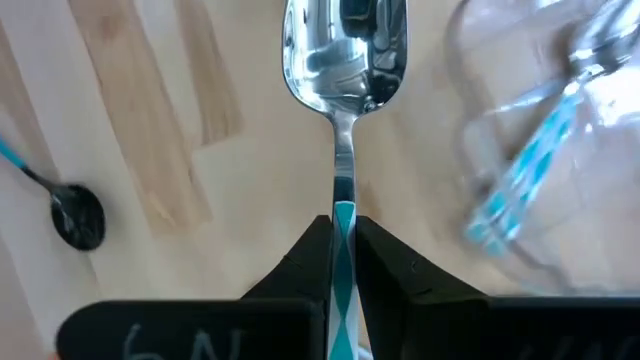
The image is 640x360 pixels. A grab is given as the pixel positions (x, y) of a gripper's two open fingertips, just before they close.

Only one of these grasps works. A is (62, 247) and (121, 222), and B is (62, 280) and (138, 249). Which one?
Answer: A

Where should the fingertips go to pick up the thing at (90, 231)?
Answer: [[43, 229], [120, 201]]

